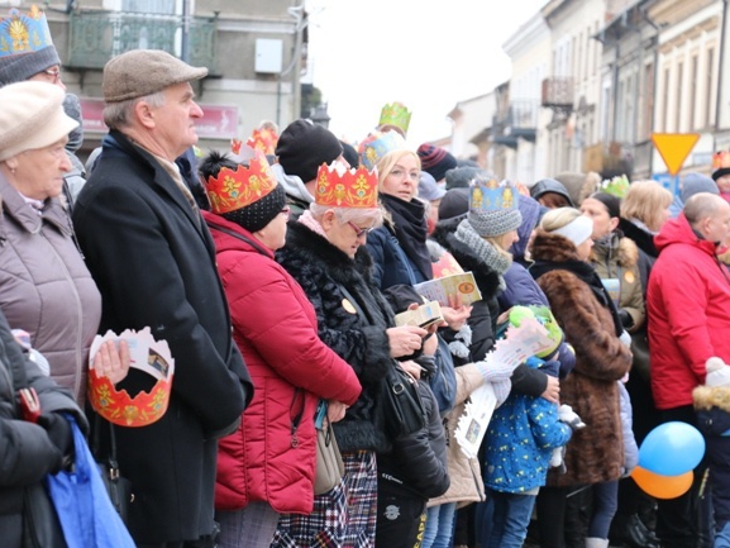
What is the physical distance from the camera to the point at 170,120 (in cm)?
448

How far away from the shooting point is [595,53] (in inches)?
2247

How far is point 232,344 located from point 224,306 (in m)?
0.14

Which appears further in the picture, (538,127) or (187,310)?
(538,127)

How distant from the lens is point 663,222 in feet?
30.8

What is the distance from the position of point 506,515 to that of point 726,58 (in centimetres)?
3282

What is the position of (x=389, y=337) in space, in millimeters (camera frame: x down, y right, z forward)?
(242, 92, 5356)

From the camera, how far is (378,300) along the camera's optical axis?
18.3 ft

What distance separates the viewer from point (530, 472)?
7.11 meters

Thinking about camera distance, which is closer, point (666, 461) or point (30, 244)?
point (30, 244)

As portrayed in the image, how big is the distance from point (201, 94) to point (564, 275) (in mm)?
14994

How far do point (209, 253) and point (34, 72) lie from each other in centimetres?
115

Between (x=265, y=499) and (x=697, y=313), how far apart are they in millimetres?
4293

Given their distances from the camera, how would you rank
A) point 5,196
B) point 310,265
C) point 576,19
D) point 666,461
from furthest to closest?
point 576,19, point 666,461, point 310,265, point 5,196

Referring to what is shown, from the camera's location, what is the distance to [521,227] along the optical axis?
8.13 meters

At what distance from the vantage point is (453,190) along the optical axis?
8.01 metres

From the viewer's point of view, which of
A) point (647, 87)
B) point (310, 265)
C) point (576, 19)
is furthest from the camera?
point (576, 19)

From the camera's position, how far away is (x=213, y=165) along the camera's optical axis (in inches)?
202

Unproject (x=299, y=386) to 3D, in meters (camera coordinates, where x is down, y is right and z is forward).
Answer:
(0.40, -0.23, 4.96)

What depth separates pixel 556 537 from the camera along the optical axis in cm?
767

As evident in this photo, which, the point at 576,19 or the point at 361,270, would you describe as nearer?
the point at 361,270

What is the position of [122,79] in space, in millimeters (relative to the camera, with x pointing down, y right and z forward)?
(-622, -776, 4462)

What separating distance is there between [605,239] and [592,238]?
20 centimetres
